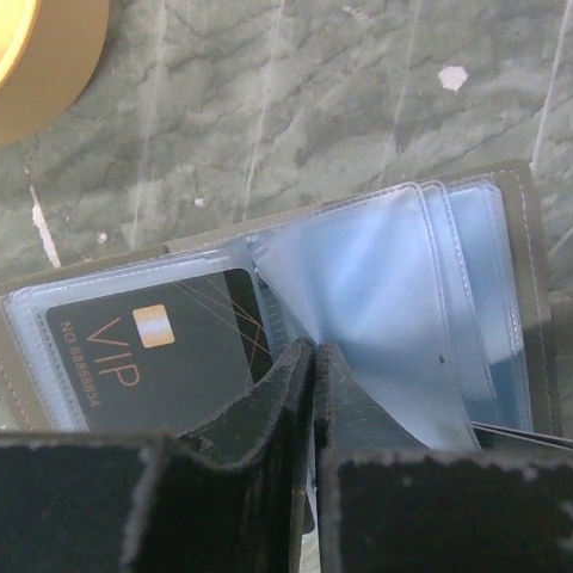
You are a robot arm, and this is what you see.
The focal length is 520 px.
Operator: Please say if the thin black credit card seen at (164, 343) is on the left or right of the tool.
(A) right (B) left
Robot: (B) left
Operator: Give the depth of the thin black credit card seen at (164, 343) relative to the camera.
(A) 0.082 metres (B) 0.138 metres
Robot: (B) 0.138 metres
